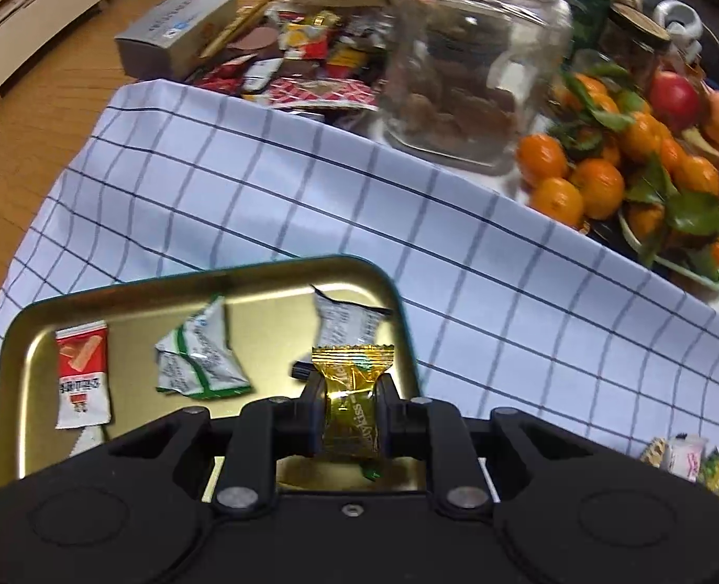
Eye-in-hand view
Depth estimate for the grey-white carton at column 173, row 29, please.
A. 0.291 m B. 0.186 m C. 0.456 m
A.

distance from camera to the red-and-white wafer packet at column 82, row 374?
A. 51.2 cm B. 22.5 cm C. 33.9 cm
B.

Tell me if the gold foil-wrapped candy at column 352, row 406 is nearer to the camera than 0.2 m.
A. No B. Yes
B.

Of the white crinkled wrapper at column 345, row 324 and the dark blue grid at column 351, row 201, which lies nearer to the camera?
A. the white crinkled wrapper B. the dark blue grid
A.

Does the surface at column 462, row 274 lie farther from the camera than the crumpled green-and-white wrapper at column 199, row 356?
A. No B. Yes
B.

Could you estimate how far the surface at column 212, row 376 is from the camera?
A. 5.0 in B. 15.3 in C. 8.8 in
C.

